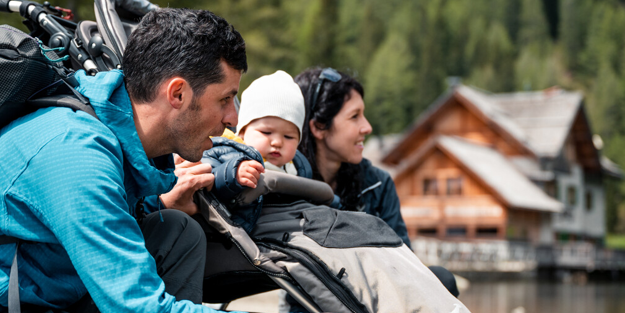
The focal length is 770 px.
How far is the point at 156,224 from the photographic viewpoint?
7.82 ft

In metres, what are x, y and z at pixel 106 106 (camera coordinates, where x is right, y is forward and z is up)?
(-0.55, 2.08, 0.13)

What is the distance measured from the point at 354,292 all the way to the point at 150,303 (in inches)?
29.4

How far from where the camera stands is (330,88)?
13.3 feet

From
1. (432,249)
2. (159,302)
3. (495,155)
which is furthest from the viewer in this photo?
(495,155)

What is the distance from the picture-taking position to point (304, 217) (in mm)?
2733

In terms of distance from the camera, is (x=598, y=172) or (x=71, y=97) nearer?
(x=71, y=97)

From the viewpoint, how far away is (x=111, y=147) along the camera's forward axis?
202 cm

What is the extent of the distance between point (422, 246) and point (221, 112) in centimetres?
2789

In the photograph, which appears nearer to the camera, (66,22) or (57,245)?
(57,245)

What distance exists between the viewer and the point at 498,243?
32039mm

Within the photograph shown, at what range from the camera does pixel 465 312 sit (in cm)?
248

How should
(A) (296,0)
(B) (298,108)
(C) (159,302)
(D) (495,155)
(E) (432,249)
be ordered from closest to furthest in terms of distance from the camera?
(C) (159,302)
(B) (298,108)
(E) (432,249)
(D) (495,155)
(A) (296,0)

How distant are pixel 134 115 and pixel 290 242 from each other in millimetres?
726

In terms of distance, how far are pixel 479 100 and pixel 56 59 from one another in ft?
128

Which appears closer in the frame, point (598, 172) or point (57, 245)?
point (57, 245)

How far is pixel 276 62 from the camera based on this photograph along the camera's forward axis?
1591 inches

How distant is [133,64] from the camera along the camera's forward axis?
2179 mm

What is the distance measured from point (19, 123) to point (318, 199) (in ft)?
4.15

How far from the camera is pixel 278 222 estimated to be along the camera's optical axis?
2725 millimetres

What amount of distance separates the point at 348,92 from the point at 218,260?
64.3 inches

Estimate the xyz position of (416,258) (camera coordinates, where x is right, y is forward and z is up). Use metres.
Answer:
(0.37, 2.70, -0.36)

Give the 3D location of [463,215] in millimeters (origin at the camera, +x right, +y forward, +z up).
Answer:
(6974, 35124, -2710)
